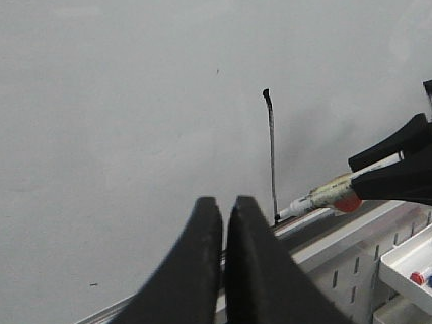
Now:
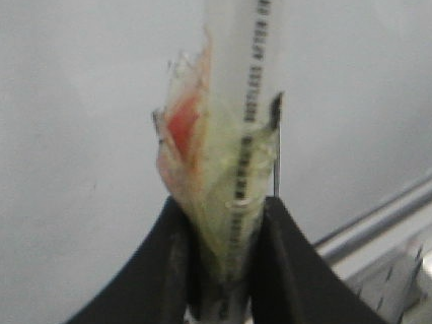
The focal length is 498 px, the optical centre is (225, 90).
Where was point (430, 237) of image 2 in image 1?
[383, 242]
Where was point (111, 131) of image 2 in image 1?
[188, 102]
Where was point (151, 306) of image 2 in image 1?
on the gripper
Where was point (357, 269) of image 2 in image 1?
[330, 245]
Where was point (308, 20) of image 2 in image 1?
[284, 52]
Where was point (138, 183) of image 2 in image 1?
[199, 138]
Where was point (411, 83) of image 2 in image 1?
[347, 100]
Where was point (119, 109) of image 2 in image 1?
[193, 90]
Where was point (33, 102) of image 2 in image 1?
[158, 80]
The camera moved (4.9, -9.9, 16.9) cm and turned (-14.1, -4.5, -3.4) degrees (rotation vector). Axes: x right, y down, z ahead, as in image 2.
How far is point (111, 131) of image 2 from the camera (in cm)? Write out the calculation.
Match in image 1: (188, 102)
Lens distortion: small
Without the rotation = (188, 102) rotated by (14.1, 4.5, 3.4) degrees = (230, -23)
Disparity in y = -23 - 131 = -154 px
Pixels from centre = -23 - 90 = -113 px
Depth = (focal length · move down - pixels from centre · move ahead) / disparity = (498 · (-9.9) - (-113) · 16.9) / (-154) = (-4930.2 - (-1909.7)) / (-154) = -3020.5 / (-154) = 19.6 cm
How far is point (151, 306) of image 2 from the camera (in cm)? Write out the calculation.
Match in image 1: it moves with the camera, so can't triangulate
Depth by eye ≈ 7.1 cm
